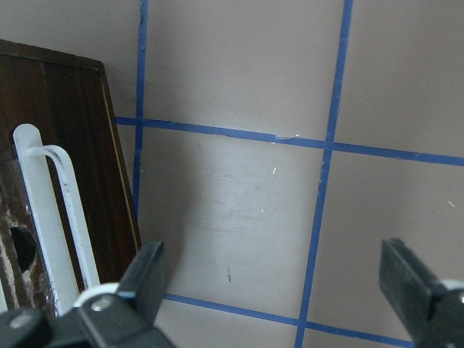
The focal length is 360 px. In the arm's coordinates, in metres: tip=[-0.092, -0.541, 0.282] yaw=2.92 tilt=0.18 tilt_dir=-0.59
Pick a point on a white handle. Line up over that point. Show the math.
White handle: pixel (31, 151)
Going straight down, the gripper lands at: (299, 160)
Gap right in the image ~ -0.216 m
Gap up in the image ~ 0.030 m
Image right, in the arm's axes = (cos(yaw), sin(yaw)) = (cos(2.92), sin(2.92)) = (-0.976, 0.220)
Image up, in the arm's axes = (-sin(yaw), cos(yaw)) = (-0.220, -0.976)
Move = gap right * image right + gap up * image up = -0.216 * (-0.976, 0.220) + 0.030 * (-0.220, -0.976) = (0.204, -0.077) m
Target = tip + move = (-0.092, -0.541) + (0.204, -0.077) = (0.112, -0.618) m
Distance to move = sqrt(0.204**2 + (-0.077)**2) = 0.218 m
Lined up before the move (within 0.02 m)? 0.218 >= 0.02, so no
